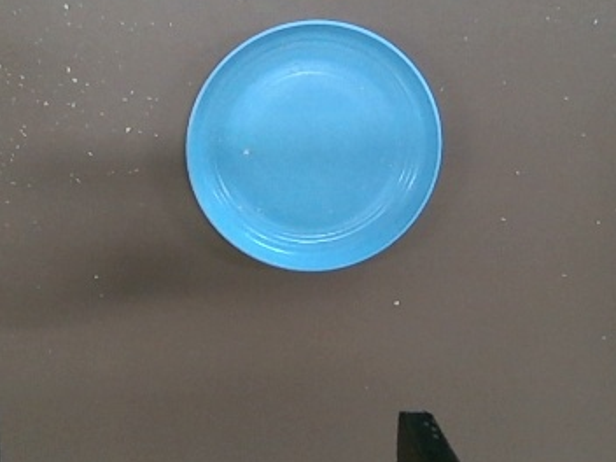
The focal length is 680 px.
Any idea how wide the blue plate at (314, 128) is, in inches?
About 7.8 in across.
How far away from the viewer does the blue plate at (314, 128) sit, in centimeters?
Looks like 53.9 cm.
